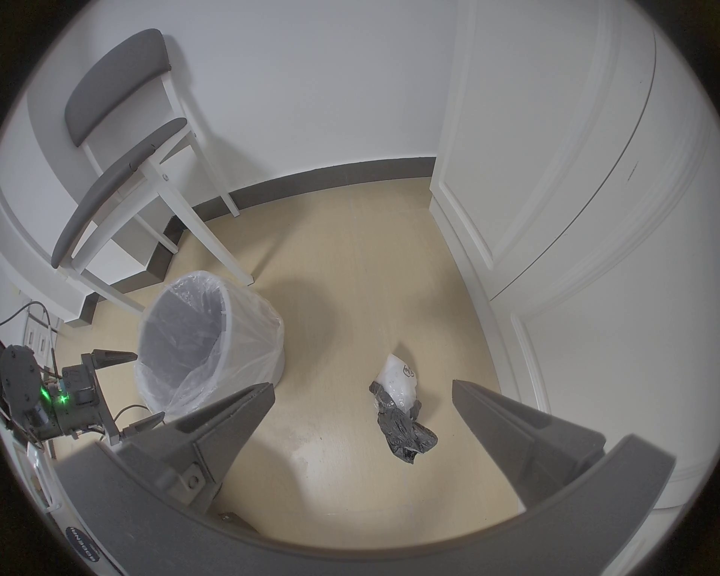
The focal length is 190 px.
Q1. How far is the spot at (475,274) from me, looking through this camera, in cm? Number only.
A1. 43.6

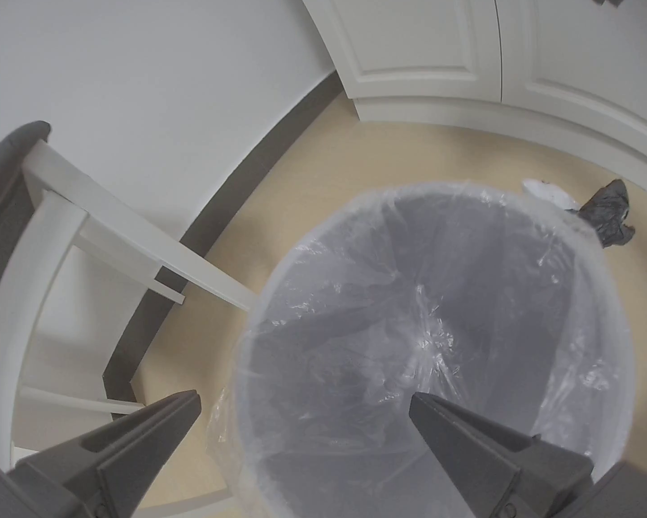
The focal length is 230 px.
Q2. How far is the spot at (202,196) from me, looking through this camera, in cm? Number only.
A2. 57.5

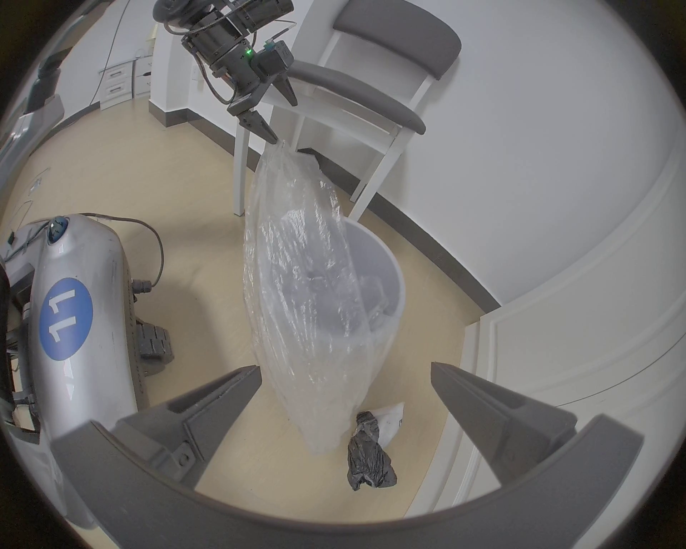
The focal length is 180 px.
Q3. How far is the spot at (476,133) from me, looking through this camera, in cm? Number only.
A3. 44.1

